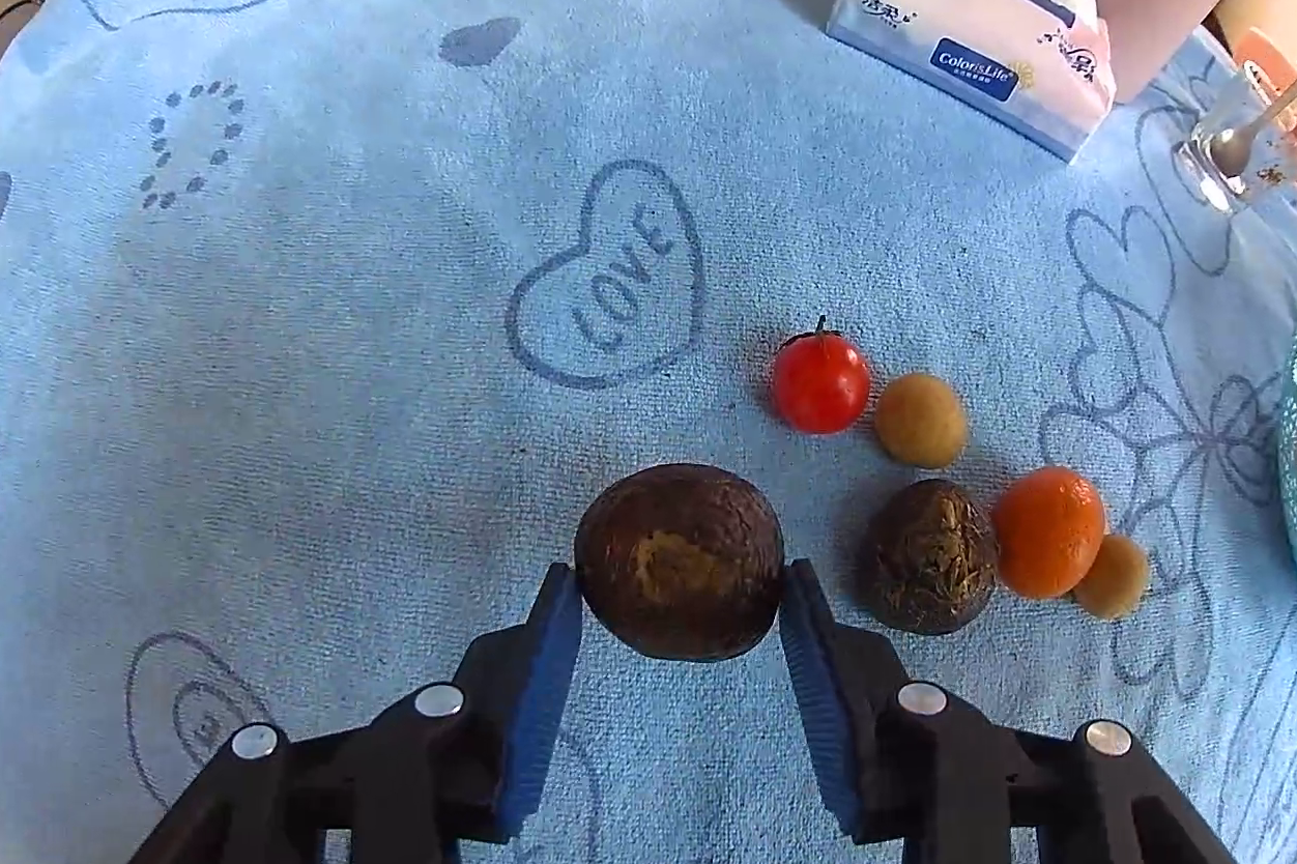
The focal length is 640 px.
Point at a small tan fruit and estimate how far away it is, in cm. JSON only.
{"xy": [1114, 575], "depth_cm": 15.7}
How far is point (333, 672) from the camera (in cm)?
13.9
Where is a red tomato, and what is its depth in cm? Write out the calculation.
Pixel: (818, 383)
Opposite edges: (780, 346), (856, 421)
Size in the image = sqrt((856 - 780)**2 + (421 - 346)**2) = 107 px
Real size ~ 2.9 cm
Distance from the camera = focal length * real size / size in the image = 640 * 2.9 / 107 = 17.3 cm
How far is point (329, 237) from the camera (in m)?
0.176
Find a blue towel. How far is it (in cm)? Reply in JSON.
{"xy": [324, 314], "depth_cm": 16.8}
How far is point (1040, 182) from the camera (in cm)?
22.2
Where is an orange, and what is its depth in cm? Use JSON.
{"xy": [1049, 531], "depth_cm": 14.8}
